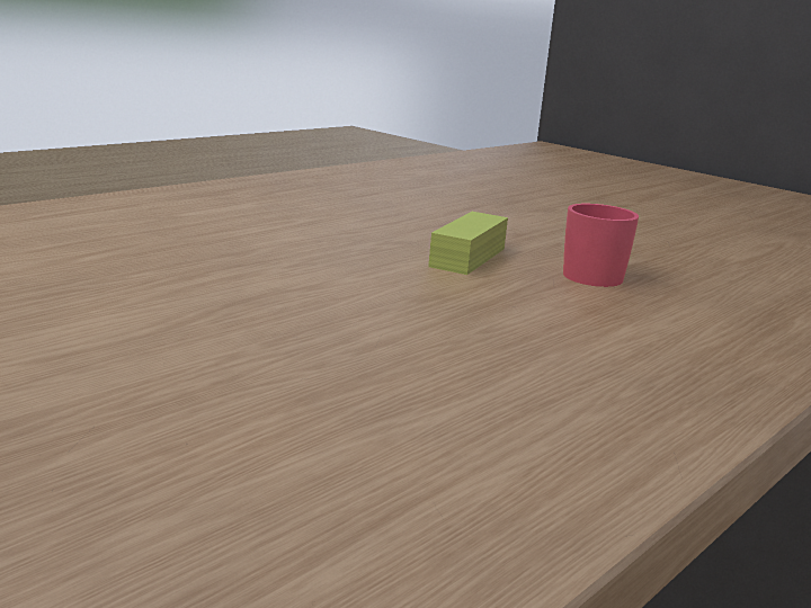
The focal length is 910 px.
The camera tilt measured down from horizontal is 19 degrees.
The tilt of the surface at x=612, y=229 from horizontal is 88 degrees.
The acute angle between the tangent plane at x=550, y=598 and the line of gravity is 90 degrees.
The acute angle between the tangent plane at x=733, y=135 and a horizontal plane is 90 degrees.
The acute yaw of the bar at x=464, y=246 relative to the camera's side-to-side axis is 66 degrees.
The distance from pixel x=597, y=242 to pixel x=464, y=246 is 8.2cm.
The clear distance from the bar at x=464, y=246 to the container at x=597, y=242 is 4.8cm.
